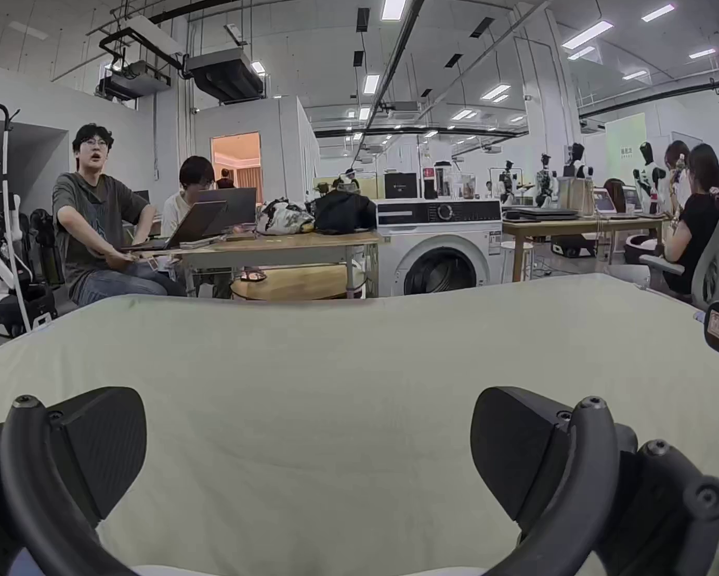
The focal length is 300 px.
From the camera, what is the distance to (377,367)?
1.790 feet

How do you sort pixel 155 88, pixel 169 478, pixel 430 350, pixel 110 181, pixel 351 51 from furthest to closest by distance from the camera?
pixel 351 51 > pixel 155 88 > pixel 110 181 > pixel 430 350 > pixel 169 478

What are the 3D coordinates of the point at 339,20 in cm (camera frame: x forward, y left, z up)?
(493.0, 16.5, 609.4)

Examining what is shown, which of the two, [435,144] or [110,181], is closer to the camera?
[110,181]

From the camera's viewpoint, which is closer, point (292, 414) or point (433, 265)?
point (292, 414)

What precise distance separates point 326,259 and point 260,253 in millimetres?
265

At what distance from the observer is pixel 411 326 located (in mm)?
722

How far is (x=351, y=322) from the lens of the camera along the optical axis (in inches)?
29.90

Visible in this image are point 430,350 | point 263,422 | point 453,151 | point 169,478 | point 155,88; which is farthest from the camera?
point 453,151

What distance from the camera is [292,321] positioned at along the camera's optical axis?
2.492 ft

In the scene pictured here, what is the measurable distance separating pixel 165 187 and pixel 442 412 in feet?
20.114

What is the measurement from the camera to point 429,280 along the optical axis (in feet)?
4.344

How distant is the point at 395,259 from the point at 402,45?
5141 millimetres

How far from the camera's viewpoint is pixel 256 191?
1346 mm

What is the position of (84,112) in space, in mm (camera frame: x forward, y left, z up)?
(2644, 4271, 2686)

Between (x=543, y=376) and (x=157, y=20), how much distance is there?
509.2 centimetres

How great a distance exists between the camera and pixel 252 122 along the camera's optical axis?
515.5cm

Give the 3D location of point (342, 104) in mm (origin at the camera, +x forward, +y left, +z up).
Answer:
(7290, 321, 5138)

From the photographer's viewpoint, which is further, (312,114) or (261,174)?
(312,114)

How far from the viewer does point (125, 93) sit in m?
3.486

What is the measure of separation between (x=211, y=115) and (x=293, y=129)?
6.046 feet

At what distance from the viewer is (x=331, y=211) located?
112.0cm

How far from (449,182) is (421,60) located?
850.9cm
